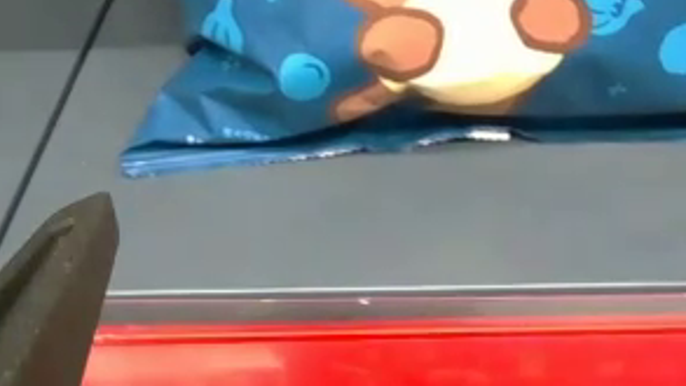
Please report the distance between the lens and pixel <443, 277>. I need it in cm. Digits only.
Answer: 20.0
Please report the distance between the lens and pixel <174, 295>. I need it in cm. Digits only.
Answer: 20.0
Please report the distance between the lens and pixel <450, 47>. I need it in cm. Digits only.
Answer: 21.0
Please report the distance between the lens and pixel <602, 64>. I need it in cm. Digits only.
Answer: 21.7
